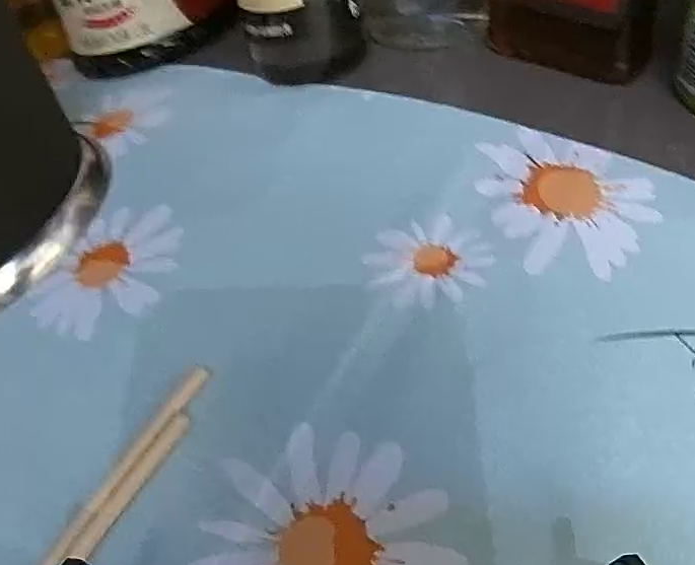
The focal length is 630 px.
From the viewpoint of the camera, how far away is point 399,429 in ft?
0.51

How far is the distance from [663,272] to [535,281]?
1.63 inches

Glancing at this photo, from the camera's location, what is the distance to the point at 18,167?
0.672 feet

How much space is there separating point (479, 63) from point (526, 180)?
0.09 m

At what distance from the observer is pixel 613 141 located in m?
0.22

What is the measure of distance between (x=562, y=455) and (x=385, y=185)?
112mm

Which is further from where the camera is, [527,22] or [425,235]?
[527,22]

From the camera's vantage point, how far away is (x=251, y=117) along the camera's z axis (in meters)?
0.26

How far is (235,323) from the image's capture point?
185 mm

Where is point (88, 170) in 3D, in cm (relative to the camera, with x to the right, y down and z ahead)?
(-10.7, -5.0, 24.4)

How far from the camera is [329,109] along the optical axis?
0.25 meters

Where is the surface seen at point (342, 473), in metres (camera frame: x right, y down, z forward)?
(-0.001, 0.047, 0.148)

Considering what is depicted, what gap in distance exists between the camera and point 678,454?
13.7 centimetres

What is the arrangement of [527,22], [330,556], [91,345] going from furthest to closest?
[527,22]
[91,345]
[330,556]

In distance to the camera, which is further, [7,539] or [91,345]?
[91,345]

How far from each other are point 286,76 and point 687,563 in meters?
0.24

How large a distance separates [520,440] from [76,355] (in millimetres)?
138

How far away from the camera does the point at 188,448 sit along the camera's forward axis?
0.16m

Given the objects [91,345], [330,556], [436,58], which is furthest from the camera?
[436,58]

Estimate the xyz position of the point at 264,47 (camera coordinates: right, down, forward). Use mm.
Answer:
(-35, -104, 259)

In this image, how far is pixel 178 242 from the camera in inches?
8.41

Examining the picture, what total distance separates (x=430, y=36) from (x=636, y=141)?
0.11 meters

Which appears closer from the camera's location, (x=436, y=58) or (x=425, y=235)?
(x=425, y=235)
